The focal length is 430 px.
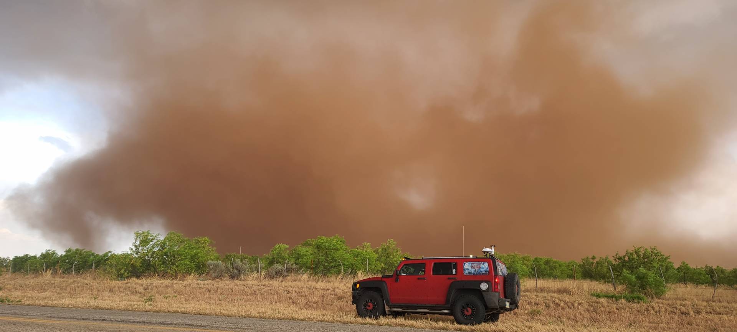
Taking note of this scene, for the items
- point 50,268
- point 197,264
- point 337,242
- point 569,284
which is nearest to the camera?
point 569,284

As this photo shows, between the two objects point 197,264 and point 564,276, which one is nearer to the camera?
point 197,264

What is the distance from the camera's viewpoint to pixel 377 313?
14586mm

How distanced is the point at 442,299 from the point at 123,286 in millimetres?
19573

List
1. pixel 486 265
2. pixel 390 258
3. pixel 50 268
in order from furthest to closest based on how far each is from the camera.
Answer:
pixel 390 258, pixel 50 268, pixel 486 265

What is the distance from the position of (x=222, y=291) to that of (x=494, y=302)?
49.3 feet

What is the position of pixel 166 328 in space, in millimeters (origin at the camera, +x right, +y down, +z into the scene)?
(-5195, 4171, 11117)

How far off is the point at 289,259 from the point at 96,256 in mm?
23162

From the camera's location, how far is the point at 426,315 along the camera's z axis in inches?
640

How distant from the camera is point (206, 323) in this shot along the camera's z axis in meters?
12.3

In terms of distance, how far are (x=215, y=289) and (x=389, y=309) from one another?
12576 millimetres

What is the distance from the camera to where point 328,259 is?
37.8 m

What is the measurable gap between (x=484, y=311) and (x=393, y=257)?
5060 cm

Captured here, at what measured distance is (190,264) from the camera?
31641mm

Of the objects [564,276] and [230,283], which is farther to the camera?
[564,276]

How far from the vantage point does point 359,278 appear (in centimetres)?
2827

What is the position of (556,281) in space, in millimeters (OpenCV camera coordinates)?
(12276, 7496, 28250)

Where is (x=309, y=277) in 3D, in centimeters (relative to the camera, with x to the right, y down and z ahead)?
(-414, 783, 3044)

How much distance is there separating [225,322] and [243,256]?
59.9 m

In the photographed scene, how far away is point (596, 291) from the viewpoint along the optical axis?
2112 cm

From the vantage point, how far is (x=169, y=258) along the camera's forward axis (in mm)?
31984

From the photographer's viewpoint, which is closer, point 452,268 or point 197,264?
point 452,268

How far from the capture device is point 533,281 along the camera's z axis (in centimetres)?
2869
